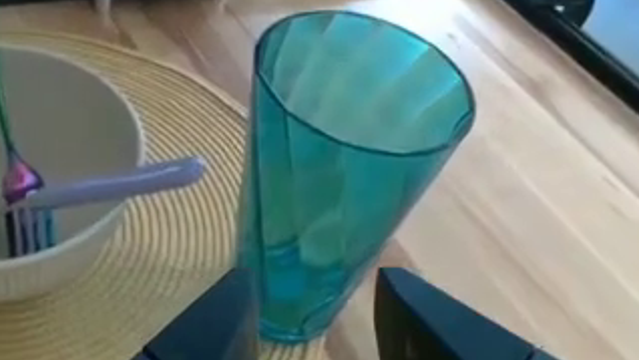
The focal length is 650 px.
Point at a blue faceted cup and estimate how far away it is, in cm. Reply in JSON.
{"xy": [360, 95], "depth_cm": 30.1}
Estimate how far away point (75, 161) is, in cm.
36.3
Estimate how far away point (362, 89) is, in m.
0.300
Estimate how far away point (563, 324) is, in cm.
40.1
